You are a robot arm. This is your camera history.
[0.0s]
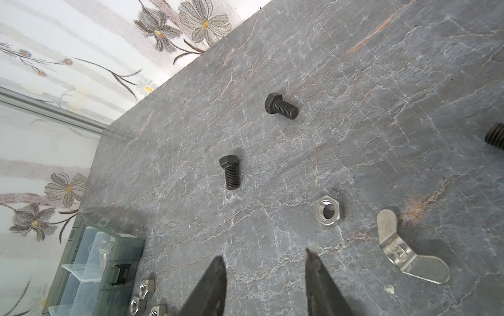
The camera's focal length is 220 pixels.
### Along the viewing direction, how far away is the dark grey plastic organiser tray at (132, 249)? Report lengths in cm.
39 cm

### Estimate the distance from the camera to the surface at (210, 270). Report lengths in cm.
9 cm

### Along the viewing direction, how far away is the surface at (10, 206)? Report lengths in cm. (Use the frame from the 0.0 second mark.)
65 cm

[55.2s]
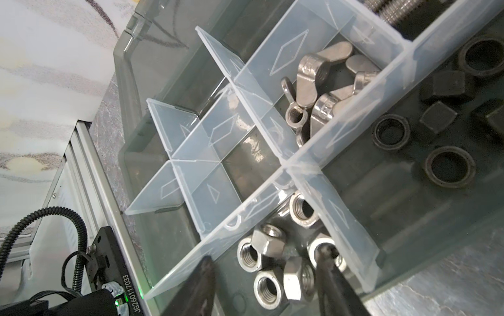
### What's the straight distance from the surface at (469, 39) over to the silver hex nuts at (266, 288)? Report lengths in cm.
20 cm

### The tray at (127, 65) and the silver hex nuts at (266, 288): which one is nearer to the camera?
the silver hex nuts

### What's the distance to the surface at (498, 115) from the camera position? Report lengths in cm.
9 cm

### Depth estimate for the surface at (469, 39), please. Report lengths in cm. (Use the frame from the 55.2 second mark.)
11 cm

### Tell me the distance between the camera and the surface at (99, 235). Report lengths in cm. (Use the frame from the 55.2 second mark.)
32 cm

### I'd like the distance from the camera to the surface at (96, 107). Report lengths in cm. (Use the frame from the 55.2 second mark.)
43 cm

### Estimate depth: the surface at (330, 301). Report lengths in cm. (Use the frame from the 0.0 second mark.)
7 cm

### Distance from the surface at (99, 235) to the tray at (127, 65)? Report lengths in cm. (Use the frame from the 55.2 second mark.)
23 cm

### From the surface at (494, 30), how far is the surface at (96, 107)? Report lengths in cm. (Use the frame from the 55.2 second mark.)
54 cm

